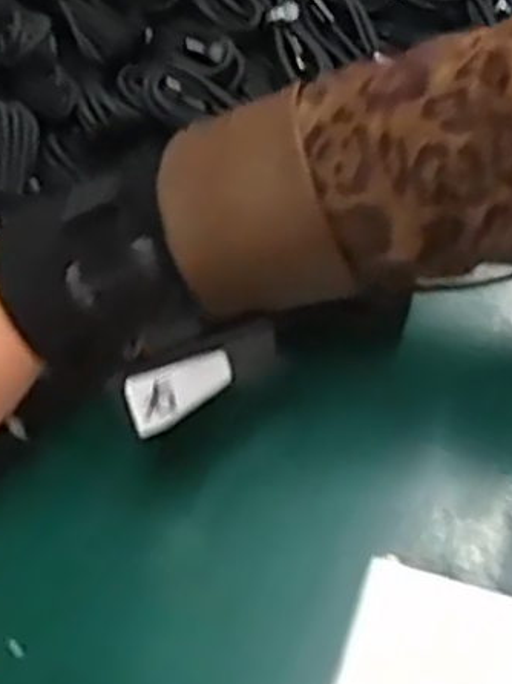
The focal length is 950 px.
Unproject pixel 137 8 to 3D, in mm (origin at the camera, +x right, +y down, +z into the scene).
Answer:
(-67, -184, 510)

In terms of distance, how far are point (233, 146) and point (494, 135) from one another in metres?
0.091

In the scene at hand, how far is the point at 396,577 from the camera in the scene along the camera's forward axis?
0.419 metres

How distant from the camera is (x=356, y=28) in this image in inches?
19.66

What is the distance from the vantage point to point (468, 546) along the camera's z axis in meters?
0.425

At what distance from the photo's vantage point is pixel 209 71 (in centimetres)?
48.7

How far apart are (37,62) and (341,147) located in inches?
9.79

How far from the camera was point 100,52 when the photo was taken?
516 millimetres

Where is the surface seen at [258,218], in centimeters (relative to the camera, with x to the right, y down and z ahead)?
(0.1, -4.3, 32.9)

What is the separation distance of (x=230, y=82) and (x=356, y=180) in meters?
0.200

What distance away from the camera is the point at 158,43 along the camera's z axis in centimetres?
50.7

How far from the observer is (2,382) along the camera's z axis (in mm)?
373

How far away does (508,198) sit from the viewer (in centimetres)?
31.9

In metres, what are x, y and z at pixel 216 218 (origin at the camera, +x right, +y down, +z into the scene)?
(-0.014, -0.044, 0.332)

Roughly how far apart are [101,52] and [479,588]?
13.11 inches

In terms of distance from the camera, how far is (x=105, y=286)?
1.162 ft
